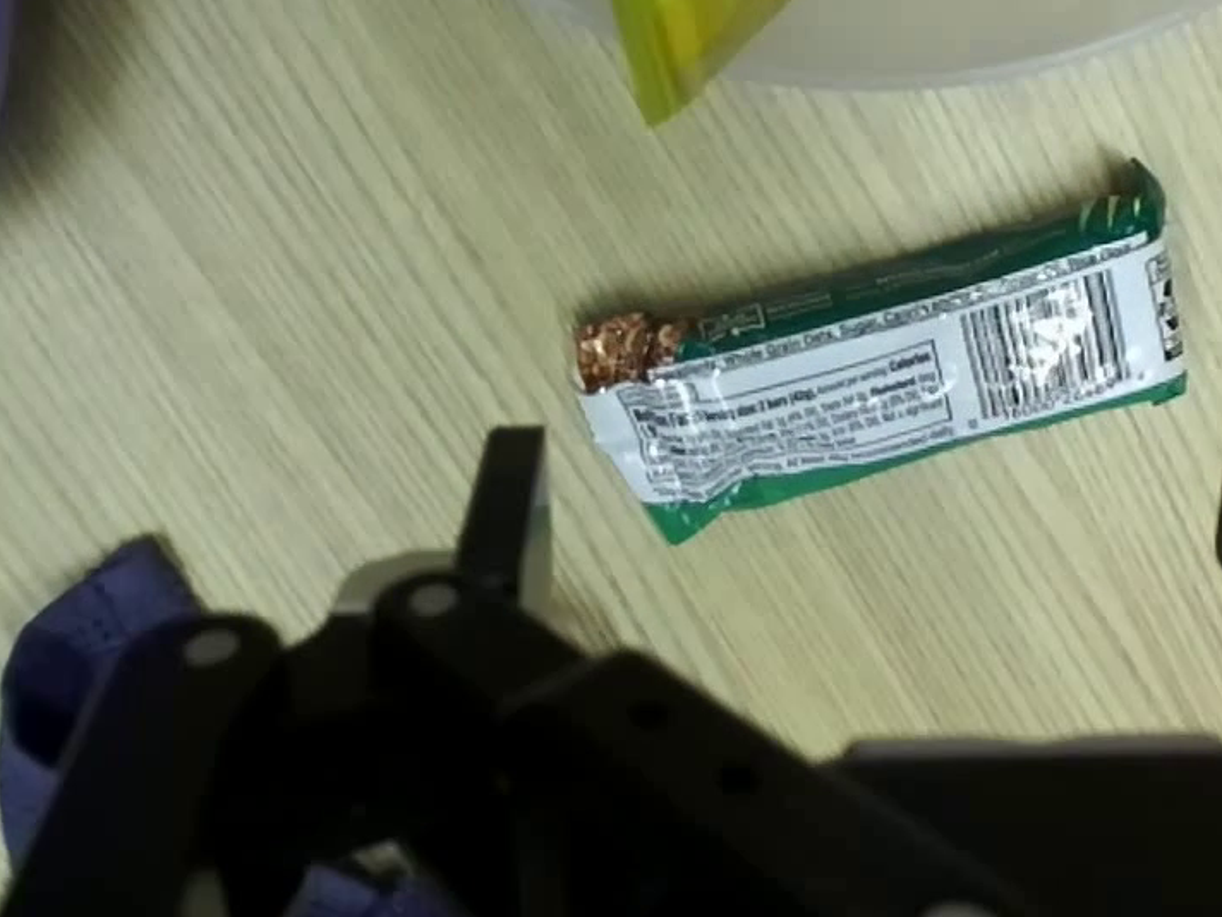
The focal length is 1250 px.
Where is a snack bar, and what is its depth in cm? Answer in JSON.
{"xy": [889, 370], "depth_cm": 25.9}
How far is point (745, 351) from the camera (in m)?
0.260
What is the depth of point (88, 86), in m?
0.266
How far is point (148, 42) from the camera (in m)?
0.263
